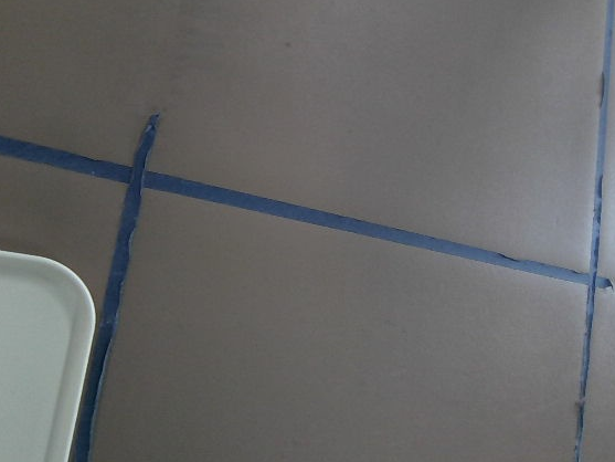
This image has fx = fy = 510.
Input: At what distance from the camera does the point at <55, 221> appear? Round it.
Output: I'd estimate 28 centimetres.
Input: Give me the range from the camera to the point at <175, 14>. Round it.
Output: Roughly 31 centimetres from the viewpoint.
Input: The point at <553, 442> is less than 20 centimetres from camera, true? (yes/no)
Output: no
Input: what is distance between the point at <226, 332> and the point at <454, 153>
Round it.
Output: It's about 22 centimetres.
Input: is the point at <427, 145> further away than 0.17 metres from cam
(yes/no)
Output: yes
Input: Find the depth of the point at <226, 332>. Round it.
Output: Estimated at 31 centimetres.
